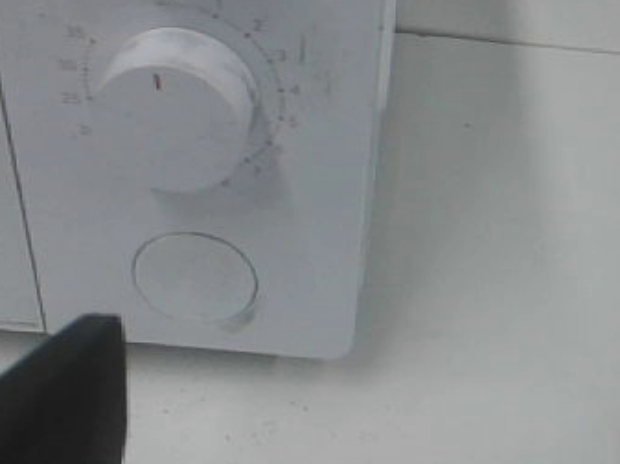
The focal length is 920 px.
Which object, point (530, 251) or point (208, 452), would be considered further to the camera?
point (530, 251)

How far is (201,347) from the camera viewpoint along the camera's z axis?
0.934ft

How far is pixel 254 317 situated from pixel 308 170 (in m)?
0.06

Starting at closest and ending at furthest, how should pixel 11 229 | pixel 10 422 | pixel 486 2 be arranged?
pixel 10 422
pixel 11 229
pixel 486 2

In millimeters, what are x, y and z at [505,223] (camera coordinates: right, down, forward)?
(77, -3, 360)

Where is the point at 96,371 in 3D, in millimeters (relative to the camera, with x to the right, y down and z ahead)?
(-24, 15, 108)

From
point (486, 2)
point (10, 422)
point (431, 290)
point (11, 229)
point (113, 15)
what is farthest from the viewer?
point (486, 2)

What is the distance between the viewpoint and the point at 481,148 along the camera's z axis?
15.64 inches

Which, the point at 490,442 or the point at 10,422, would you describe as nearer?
the point at 10,422

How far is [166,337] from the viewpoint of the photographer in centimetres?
28.4

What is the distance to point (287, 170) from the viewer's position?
24.0 cm

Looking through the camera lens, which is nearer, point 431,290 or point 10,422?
point 10,422

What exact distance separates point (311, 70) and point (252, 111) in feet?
0.06

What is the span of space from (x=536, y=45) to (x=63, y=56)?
0.31 m

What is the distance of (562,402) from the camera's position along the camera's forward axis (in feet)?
0.97

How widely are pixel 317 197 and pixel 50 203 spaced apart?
71 mm

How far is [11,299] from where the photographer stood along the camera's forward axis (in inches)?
11.03

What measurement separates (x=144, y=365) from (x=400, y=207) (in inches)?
4.65

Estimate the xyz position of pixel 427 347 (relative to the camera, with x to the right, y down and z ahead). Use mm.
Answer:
(40, 39, 311)

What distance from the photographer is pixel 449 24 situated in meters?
0.48

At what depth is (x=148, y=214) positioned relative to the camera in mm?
254

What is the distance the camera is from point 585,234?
35.8 centimetres

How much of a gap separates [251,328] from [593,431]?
111 mm
